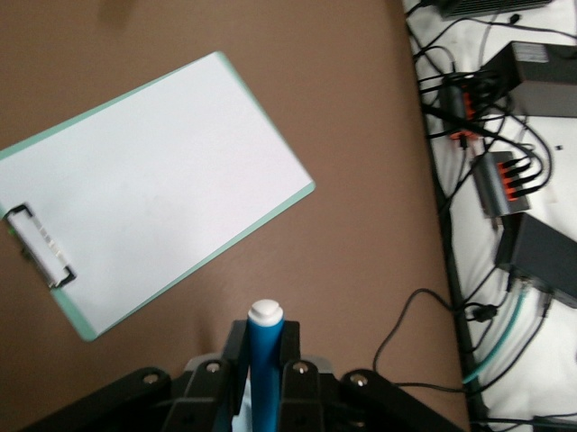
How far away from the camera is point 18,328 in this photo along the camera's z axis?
34.1 cm

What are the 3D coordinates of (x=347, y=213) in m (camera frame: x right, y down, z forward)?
(0.073, -0.005, 0.451)

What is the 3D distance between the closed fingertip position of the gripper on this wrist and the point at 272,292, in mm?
246

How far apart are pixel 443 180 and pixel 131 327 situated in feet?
1.46

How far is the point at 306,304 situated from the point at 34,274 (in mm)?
290

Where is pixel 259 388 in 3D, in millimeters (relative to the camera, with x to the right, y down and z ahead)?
(-14, 77, 155)

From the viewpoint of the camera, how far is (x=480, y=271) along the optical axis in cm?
48.6

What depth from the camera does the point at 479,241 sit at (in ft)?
1.62

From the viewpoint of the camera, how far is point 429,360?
438mm

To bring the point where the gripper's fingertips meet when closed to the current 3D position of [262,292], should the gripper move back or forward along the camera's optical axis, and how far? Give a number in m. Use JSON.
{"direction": "forward", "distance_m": 0.242}

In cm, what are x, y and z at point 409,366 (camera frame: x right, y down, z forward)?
(14.8, 18.6, 43.0)

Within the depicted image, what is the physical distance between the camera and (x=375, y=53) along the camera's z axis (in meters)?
0.51

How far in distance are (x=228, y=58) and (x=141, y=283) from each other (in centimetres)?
30.1

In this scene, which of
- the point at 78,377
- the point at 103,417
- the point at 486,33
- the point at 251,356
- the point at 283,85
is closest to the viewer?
the point at 103,417

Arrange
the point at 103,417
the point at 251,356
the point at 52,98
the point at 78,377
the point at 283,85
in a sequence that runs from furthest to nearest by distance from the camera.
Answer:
1. the point at 283,85
2. the point at 52,98
3. the point at 78,377
4. the point at 251,356
5. the point at 103,417

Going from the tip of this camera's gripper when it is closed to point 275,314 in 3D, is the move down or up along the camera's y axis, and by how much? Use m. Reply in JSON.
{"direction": "up", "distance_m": 0.018}

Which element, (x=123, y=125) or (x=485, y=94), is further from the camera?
(x=485, y=94)

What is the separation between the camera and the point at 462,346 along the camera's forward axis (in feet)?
1.50

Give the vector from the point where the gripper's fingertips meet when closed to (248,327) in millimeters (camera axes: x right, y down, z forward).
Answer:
(-8, -12, -12)

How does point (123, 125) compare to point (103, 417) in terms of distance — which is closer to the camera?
point (103, 417)

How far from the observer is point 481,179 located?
50.2 centimetres

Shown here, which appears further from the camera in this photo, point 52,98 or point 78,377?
point 52,98

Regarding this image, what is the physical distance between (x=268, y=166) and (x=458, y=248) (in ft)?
0.94

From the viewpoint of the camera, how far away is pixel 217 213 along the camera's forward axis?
409 mm

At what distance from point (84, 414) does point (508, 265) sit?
1.710 ft

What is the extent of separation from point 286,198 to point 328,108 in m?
0.14

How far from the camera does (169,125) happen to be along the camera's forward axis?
0.42 metres
